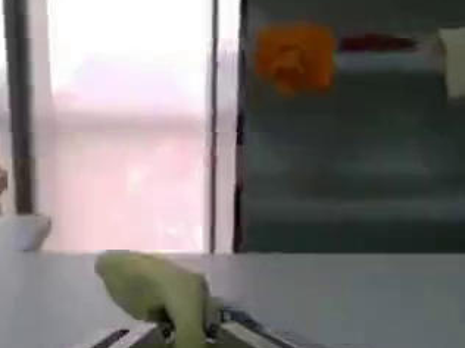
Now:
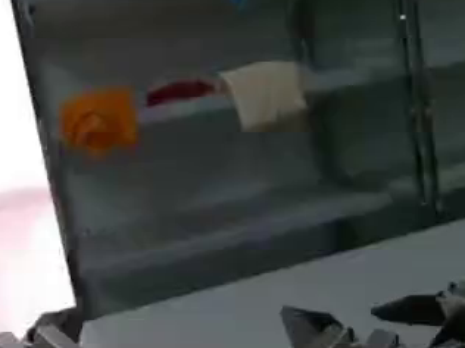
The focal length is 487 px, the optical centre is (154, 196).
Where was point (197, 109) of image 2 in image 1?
[402, 65]
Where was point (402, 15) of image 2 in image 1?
out of view
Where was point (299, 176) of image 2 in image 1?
out of view
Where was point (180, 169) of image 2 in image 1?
[346, 129]
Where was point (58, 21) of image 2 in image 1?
out of view
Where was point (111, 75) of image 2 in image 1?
[298, 15]
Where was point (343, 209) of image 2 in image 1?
out of view
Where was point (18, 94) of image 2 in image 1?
[193, 19]
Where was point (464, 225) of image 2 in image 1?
out of view
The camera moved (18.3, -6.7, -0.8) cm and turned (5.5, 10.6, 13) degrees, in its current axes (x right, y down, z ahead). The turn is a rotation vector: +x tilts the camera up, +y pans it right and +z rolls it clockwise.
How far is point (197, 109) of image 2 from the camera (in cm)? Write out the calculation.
Same point in image 1: (402, 65)
Lens distortion: small
Corrected for the turn = (402, 65) rotated by (-5.5, -10.6, -13) degrees = (267, 83)
Disparity in x = 267 - 197 = 70 px
Pixels from centre = 267 - 154 = 113 px
Depth = (focal length × move right - pixels from centre × move ahead) / disparity = (487 × 18.3 - 113 × (-0.8)) / 70 = (8912.1 - (-90.4)) / 70 = 9002.5 / 70 = 128.6 cm
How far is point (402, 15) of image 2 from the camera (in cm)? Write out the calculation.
Same point in image 1: out of view, so can't triangulate
Depth by eye ≈ 121.1 cm
